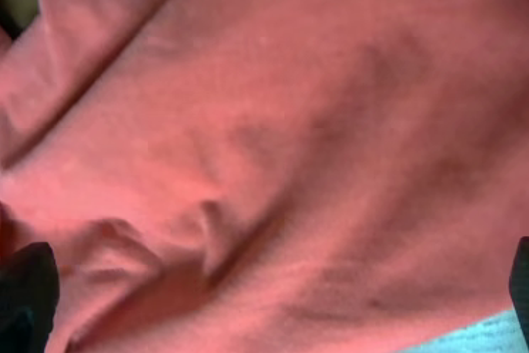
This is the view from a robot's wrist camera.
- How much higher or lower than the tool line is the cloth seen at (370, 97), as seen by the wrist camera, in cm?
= 0.9 up
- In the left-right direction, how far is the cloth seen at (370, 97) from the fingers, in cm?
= 3.1 to the right
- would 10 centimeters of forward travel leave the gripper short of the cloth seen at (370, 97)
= no
